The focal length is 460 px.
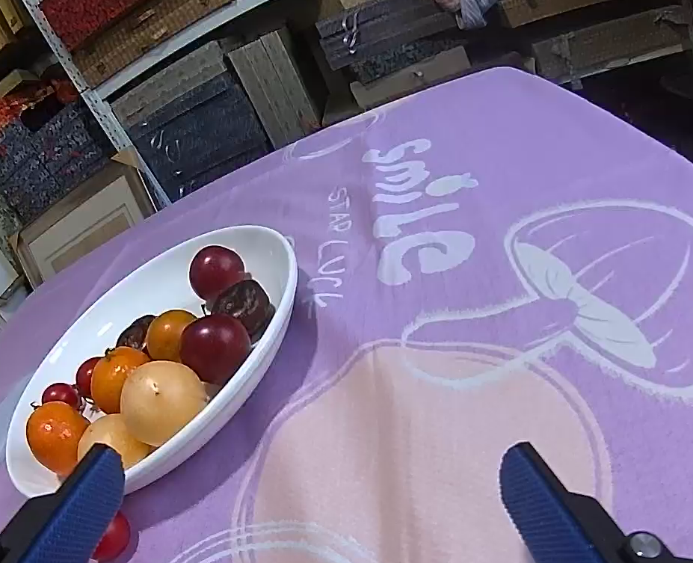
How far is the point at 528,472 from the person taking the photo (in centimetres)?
9.4

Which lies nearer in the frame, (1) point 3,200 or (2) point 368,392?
(2) point 368,392

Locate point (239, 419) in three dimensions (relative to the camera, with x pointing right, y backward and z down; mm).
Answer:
(-58, -238, 75)

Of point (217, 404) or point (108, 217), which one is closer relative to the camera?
point (217, 404)

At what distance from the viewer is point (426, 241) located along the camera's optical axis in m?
0.302

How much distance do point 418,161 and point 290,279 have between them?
0.216 metres

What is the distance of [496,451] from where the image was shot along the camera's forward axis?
0.164m

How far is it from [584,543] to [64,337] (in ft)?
1.366

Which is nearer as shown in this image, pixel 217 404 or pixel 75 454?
pixel 217 404

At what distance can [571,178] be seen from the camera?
0.292m

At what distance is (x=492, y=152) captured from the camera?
37.4 cm

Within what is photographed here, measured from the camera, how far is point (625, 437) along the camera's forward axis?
0.470 feet

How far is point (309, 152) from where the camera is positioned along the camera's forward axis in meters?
0.585

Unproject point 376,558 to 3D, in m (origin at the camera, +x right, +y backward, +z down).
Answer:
(0.013, -0.147, 0.101)

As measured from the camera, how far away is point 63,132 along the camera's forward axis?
132.5cm

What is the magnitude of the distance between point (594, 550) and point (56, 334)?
0.588 m

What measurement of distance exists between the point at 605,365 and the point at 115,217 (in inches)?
57.53

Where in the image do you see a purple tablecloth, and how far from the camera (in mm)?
(655, 188), 247 mm
